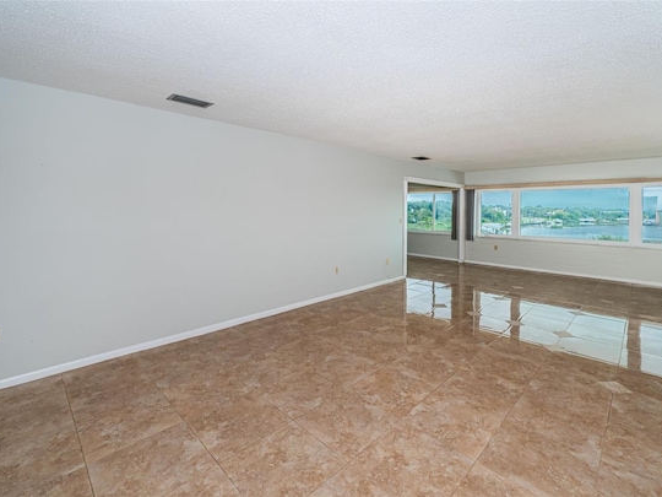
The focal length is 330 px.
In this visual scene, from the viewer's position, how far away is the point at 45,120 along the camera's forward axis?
9.25ft

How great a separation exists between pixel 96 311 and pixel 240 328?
140 cm

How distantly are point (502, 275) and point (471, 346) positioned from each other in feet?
13.4

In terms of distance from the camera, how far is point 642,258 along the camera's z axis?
5.77 metres

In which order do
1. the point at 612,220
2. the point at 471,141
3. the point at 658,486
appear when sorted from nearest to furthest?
the point at 658,486, the point at 471,141, the point at 612,220

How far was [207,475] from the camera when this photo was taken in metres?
1.75

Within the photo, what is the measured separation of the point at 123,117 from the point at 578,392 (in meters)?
4.45

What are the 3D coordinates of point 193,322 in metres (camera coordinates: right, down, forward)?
(-1.50, 0.80, 3.73)

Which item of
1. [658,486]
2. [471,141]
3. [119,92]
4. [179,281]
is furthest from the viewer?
[471,141]

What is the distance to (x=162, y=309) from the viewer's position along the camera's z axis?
11.5ft

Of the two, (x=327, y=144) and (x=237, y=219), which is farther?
(x=327, y=144)

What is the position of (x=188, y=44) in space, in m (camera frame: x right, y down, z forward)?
(-0.85, -1.22, 2.05)

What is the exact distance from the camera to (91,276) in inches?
121

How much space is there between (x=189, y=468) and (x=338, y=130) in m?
3.56

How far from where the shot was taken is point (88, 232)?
3045 mm

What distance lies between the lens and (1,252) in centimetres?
269

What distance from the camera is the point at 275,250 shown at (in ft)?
14.5

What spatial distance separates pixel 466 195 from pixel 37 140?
306 inches

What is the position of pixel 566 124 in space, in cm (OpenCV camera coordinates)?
(262, -137, 358)

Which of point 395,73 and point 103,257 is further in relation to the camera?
point 103,257

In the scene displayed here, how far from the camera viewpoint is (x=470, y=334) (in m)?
3.58

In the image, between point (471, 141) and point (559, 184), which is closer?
point (471, 141)

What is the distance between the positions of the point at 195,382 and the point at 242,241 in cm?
177
